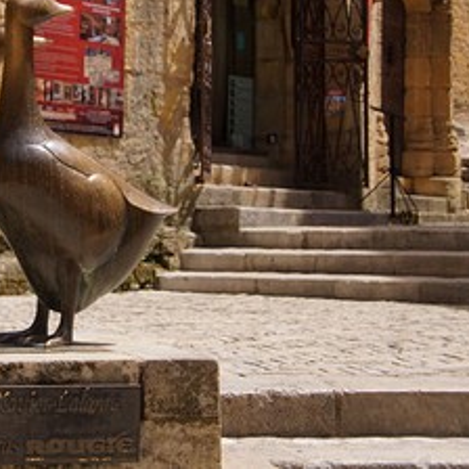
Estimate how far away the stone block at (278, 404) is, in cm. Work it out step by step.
Opposite edges: (220, 408), (336, 407)
Real size ~ 36.9 cm
Apparent size = sqrt((336 - 220)**2 + (408 - 407)**2) = 116 px
Focal length ~ 1480 px
Depth = focal length * real size / apparent size = 1480 * 36.9 / 116 = 470.8 cm
